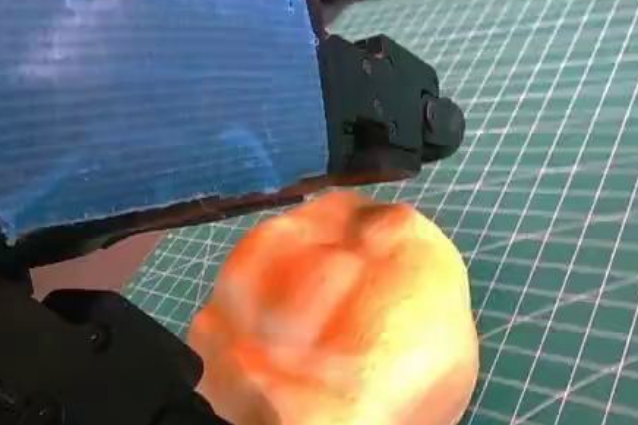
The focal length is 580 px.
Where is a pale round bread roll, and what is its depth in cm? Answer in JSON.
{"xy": [334, 336], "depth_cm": 12.7}
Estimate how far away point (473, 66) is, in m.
0.25
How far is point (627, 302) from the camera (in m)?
0.15
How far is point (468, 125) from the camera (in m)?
0.22
